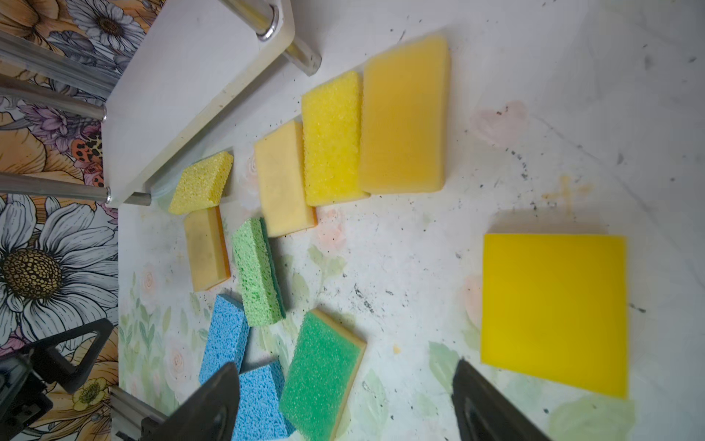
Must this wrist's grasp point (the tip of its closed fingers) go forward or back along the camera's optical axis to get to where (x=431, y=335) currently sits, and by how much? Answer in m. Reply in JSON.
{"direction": "forward", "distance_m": 0.119}

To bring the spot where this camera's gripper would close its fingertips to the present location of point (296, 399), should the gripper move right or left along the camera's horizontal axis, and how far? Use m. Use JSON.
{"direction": "left", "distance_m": 0.052}

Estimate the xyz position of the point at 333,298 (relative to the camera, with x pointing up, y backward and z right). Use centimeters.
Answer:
(-6.7, -26.9, -1.3)

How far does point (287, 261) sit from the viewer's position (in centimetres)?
30.4

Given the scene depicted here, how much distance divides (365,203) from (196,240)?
0.279 meters

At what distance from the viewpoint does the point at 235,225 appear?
36.0cm

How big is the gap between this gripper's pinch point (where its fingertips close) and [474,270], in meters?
0.147

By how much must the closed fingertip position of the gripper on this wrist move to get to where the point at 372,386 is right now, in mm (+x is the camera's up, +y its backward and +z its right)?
(-91, -150, 27)

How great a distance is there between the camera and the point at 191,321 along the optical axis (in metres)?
0.420

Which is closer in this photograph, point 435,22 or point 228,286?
point 435,22

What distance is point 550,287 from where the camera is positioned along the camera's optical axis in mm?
150

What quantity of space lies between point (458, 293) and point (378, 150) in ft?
0.429

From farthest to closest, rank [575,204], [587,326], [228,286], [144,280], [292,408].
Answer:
[144,280] → [228,286] → [292,408] → [575,204] → [587,326]

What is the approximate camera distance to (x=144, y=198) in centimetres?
50.9

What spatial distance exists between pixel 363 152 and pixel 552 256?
15.6 cm

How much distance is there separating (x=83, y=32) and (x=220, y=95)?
0.552 meters

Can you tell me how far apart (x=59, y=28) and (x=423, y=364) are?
35.07 inches

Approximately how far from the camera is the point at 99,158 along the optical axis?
64.3cm

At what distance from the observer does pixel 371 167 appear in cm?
21.9

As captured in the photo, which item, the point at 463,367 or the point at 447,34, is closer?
the point at 463,367

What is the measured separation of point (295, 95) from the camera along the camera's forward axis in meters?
0.303

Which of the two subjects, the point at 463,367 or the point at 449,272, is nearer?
the point at 463,367

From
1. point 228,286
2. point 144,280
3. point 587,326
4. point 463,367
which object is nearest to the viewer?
point 463,367

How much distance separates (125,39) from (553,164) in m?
0.823

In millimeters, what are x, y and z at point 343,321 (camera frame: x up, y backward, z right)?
(-87, -263, -3)

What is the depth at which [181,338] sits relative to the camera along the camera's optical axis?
17.24 inches

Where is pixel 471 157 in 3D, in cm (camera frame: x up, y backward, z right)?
(5.7, -19.6, 10.1)
